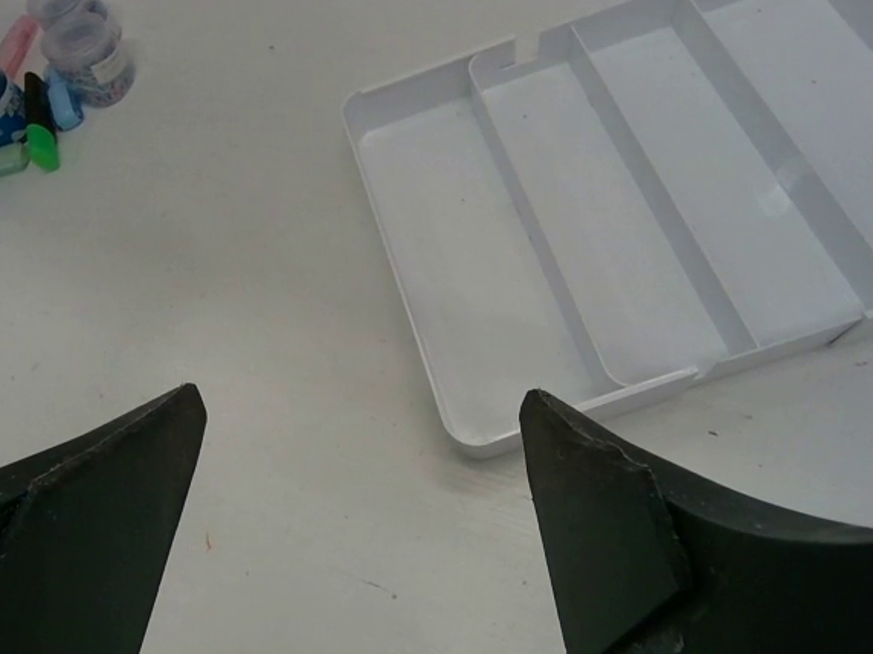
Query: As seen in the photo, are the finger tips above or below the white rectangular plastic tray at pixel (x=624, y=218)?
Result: Below
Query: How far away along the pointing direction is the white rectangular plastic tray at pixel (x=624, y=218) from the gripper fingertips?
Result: 226 millimetres
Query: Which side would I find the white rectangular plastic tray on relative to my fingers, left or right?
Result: Right
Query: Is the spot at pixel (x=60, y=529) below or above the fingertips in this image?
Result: Below
